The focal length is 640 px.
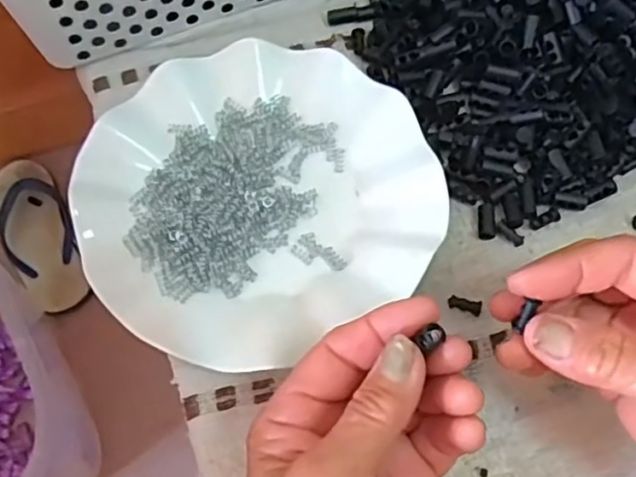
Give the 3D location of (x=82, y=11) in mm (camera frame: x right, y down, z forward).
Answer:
(-128, -123, 349)

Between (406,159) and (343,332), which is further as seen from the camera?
(406,159)

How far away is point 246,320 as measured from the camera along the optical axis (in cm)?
31.2

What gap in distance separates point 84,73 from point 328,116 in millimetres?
153

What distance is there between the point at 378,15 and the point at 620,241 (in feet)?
0.706

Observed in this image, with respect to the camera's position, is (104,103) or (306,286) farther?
(104,103)

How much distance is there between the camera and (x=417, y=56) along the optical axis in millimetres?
365

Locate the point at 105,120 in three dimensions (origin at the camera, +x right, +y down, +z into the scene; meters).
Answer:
(-0.114, -0.063, 0.344)

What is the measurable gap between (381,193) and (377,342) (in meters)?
0.114

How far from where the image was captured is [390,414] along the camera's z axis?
229 mm

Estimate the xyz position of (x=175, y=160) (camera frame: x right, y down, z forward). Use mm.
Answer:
(-78, -43, 350)

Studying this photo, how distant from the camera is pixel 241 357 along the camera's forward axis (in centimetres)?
29.4

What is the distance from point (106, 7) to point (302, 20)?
0.117m

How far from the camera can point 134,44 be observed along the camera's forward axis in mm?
386

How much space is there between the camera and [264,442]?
246 millimetres

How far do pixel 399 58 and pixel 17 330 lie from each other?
42.6 cm

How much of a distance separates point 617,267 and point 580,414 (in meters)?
0.095

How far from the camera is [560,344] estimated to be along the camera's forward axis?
0.784 ft

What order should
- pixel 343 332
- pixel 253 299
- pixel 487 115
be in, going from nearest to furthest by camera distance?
pixel 343 332 → pixel 253 299 → pixel 487 115

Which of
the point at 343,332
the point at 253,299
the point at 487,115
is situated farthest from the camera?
the point at 487,115

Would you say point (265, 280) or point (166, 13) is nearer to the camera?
point (265, 280)

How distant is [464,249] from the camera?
0.340 meters

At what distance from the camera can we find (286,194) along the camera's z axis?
346 millimetres
